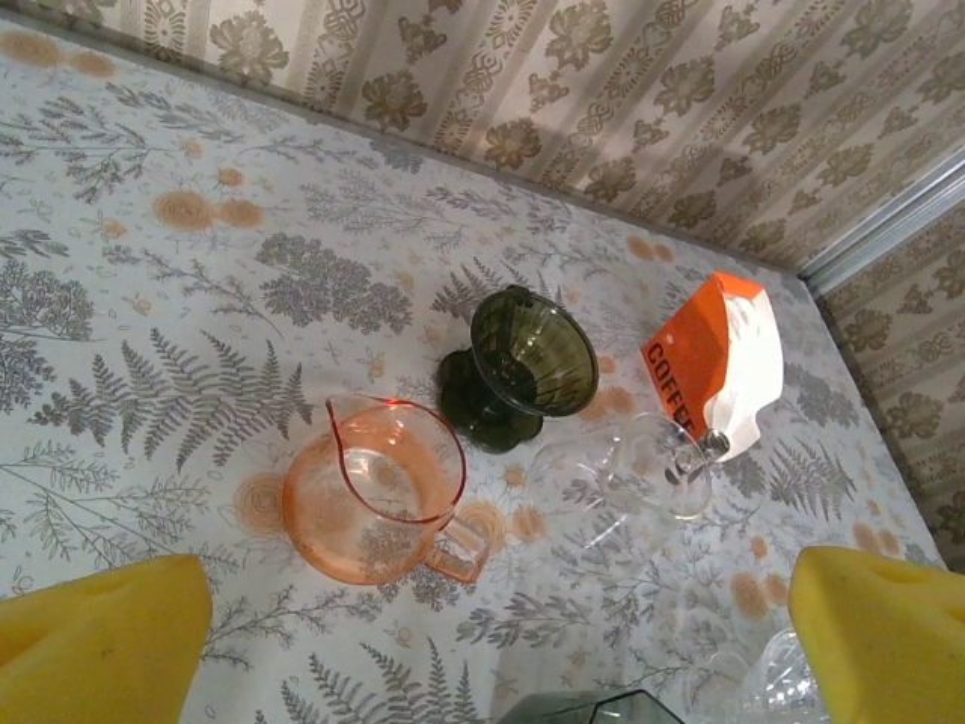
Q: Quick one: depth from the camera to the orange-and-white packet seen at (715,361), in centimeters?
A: 51.3 centimeters
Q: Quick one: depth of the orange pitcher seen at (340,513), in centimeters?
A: 36.7 centimeters
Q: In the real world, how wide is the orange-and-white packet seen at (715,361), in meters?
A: 0.128 meters
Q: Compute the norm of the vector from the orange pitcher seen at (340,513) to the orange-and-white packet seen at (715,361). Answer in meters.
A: 0.340 meters
